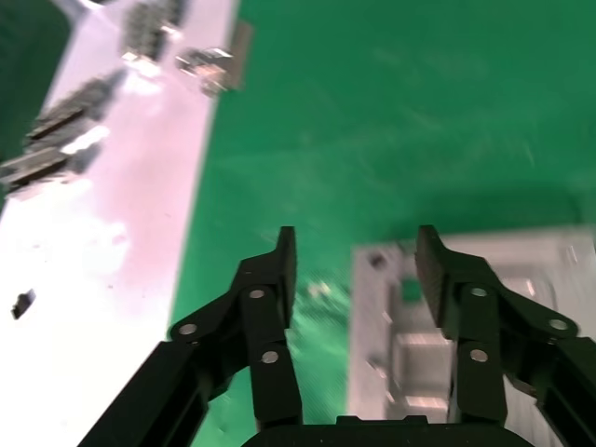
Point (x=155, y=149) has a depth from the camera of 48.9 cm.
Point (x=6, y=422) has a depth from the camera of 41.5 cm.
Point (x=85, y=257) has a depth from the camera of 45.9 cm.
Point (x=58, y=115) has a depth from the camera of 58.9 cm.
Point (x=61, y=152) has a depth from the camera of 55.2 cm.
Point (x=152, y=60) has a depth from the camera of 58.6 cm.
From the lens, point (x=99, y=143) is about 54.7 cm away.
